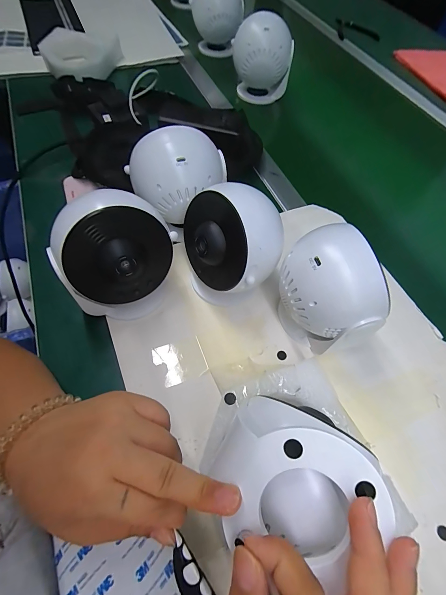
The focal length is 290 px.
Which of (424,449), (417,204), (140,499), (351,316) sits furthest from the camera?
(417,204)

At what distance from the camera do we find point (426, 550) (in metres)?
0.230

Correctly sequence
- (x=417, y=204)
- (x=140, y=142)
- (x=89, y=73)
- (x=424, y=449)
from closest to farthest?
(x=424, y=449) → (x=140, y=142) → (x=89, y=73) → (x=417, y=204)

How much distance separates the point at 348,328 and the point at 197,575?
0.197m

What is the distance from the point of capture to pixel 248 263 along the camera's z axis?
0.856ft

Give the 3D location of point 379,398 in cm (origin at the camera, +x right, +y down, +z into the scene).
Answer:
(16.2, 10.5, 29.3)

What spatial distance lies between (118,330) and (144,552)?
0.196 meters

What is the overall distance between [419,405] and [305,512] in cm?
20.5

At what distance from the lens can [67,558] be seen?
215 mm

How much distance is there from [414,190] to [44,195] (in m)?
1.051

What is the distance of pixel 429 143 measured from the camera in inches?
32.57

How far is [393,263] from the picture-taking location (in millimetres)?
1111

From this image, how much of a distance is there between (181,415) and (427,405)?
25.1 cm

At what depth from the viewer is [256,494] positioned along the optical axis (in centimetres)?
15.1

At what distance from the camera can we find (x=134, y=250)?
0.279 m

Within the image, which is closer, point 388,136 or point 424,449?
point 424,449

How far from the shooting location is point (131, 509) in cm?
14.8

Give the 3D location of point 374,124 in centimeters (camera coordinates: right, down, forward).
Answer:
(40.3, -45.6, 76.7)

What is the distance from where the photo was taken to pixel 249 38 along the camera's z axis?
0.512m

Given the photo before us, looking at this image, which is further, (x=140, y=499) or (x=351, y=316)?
(x=351, y=316)

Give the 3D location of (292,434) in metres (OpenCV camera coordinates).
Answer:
(0.037, 0.073, 0.151)

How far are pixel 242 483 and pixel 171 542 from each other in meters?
0.057

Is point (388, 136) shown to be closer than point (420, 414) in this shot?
No
